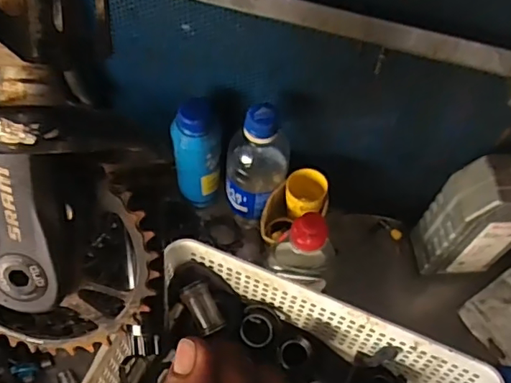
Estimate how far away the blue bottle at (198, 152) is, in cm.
56.7
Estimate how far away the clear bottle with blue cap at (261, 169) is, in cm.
54.6
